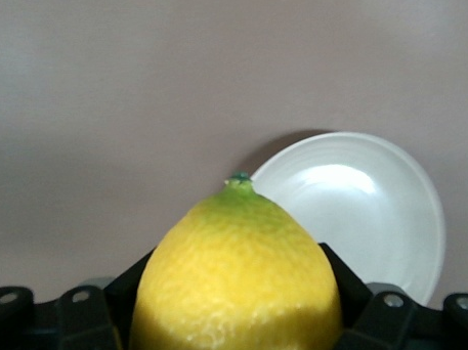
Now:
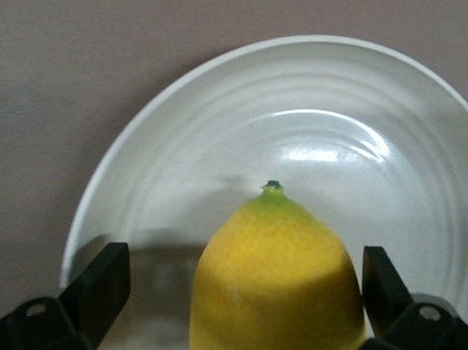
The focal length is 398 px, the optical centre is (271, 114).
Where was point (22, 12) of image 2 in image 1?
[221, 101]
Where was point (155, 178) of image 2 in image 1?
[275, 186]
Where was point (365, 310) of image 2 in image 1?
on the gripper
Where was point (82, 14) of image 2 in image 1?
[247, 103]
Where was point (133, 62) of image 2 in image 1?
[268, 128]
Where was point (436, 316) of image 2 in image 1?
on the gripper
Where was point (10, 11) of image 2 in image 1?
[217, 100]
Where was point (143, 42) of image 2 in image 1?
[273, 118]
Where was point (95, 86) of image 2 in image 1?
[249, 138]
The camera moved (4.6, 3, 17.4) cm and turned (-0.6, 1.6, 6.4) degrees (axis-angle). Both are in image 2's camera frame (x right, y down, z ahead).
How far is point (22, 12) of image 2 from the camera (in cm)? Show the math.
Same point in image 1: (221, 101)
Lens distortion: small
Without the rotation = (221, 101) rotated by (0.6, -1.6, -6.4) degrees = (208, 103)
Disparity in x = 208 - 22 = 186 px
Pixels from centre = 208 - 271 = -63 px
Depth = (focal length * move right - pixels from centre * move ahead) / disparity = (398 * 4.6 - (-63) * 17.4) / 186 = (1830.8 - (-1096.2)) / 186 = 2927 / 186 = 15.7 cm
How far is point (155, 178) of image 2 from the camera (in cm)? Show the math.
Same point in image 1: (275, 186)
Lens distortion: small
Without the rotation = (275, 186) rotated by (0.6, -1.6, -6.4) degrees = (272, 181)
Disparity in x = 272 - 155 = 117 px
Pixels from centre = 272 - 271 = 1 px
Depth = (focal length * move right - pixels from centre * move ahead) / disparity = (398 * 4.6 - 1 * 17.4) / 117 = (1830.8 - 17.4) / 117 = 1813.4 / 117 = 15.5 cm
